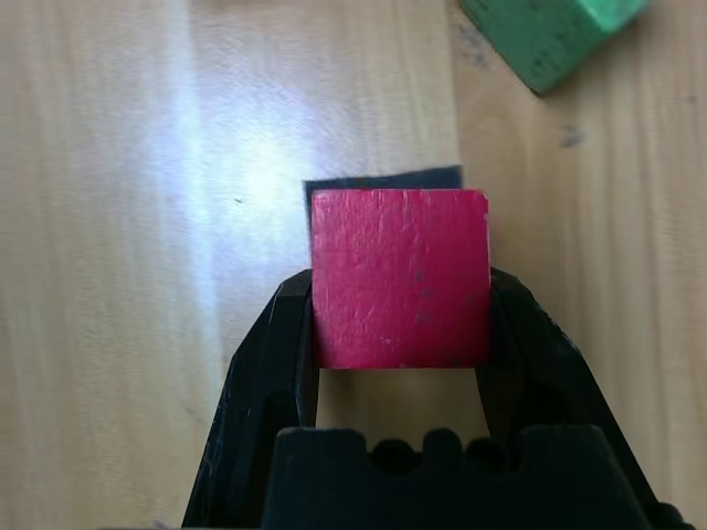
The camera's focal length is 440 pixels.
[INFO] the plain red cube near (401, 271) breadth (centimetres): 4.2
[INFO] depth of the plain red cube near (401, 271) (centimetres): 10.2
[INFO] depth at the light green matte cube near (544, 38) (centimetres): 11.6
